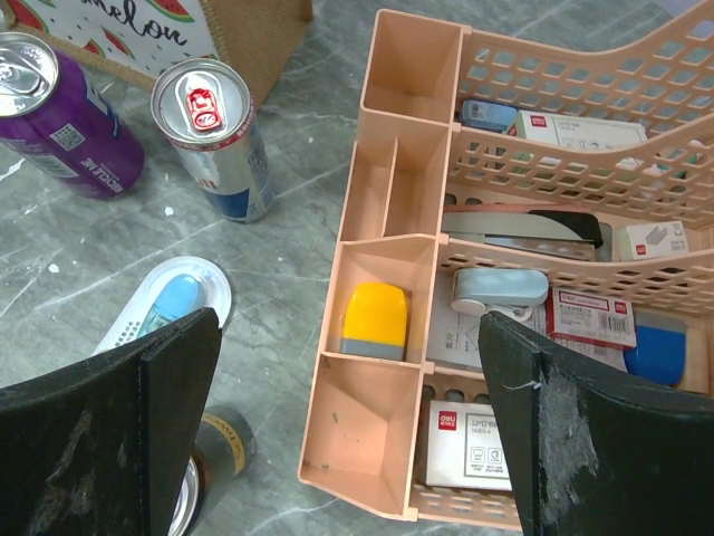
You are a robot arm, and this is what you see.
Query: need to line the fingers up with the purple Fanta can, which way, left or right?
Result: left
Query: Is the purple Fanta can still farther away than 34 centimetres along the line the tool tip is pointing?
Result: no
